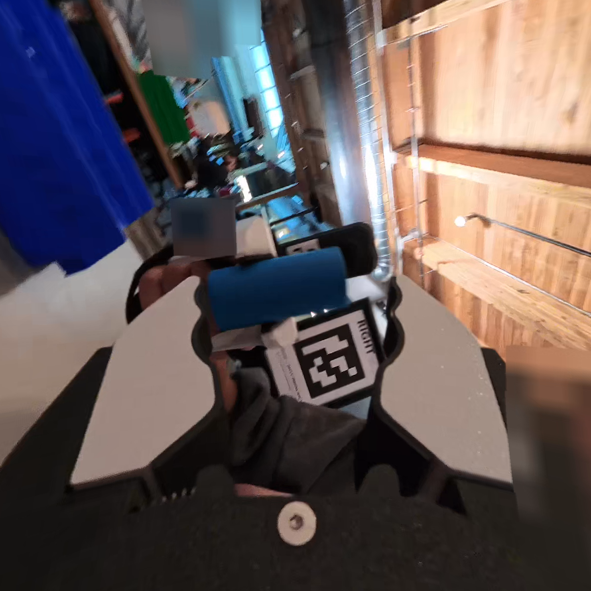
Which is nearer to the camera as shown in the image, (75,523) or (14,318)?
(75,523)

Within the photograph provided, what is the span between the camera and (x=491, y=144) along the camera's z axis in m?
3.113

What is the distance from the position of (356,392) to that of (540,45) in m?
3.104

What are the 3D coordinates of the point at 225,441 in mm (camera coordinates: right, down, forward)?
(-16, 35, 76)

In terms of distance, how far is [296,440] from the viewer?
45.7 centimetres

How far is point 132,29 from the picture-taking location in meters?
1.748

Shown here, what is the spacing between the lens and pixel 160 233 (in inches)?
151.07

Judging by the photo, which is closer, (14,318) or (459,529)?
(459,529)

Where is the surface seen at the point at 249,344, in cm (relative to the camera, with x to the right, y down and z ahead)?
(-2.5, 2.8, 17.9)

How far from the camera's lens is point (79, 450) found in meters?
0.063

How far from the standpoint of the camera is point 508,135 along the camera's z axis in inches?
114.00

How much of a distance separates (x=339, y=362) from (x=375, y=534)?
780 millimetres

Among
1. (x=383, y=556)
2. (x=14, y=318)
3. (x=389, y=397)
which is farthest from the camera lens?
(x=14, y=318)

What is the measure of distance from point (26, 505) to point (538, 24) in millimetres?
3554

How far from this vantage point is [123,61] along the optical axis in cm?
134.4

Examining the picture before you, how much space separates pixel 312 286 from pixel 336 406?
73.7cm

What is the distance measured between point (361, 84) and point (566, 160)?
81.26 inches

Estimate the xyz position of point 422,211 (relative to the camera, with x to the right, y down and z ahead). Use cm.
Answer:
(182.0, -118.7, 455.3)

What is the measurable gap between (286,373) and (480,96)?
3.509 metres

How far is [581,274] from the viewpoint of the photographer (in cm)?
272.4

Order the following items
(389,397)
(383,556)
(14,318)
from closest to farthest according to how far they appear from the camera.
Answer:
(383,556)
(389,397)
(14,318)

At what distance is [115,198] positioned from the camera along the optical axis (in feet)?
1.630
